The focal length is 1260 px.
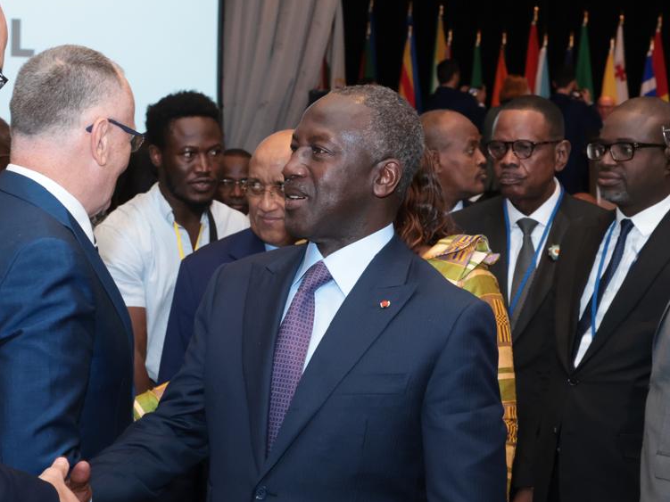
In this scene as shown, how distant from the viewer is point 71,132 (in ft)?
7.60

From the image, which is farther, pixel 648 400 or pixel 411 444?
pixel 648 400

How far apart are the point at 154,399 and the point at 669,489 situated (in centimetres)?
116

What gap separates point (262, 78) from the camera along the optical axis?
7.96 meters

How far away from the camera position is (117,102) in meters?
2.37

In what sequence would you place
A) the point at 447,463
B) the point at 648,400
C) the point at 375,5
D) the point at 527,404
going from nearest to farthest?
1. the point at 447,463
2. the point at 648,400
3. the point at 527,404
4. the point at 375,5

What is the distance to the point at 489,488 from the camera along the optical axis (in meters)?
2.01

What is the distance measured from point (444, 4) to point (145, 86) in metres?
6.02

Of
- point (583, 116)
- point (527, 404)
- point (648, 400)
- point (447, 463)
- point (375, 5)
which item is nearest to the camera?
point (447, 463)

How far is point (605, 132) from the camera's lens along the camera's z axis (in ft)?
11.2

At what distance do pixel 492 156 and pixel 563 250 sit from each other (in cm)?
50

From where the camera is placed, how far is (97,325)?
7.24 ft

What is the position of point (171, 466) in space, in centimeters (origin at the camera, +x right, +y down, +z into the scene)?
(-30, 40, 230)

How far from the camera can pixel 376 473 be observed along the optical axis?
2009 mm

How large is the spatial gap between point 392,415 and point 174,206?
231 cm

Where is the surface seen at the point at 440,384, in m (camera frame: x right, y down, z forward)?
(0.17, 0.21, 2.01)

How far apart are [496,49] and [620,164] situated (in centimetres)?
928

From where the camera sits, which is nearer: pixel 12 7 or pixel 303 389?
pixel 303 389

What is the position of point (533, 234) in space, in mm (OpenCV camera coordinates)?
(592, -47, 3750)

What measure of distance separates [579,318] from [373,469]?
1378 mm

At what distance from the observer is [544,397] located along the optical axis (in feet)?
10.8

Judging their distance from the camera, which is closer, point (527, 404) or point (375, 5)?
point (527, 404)

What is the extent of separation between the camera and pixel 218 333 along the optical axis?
2215mm
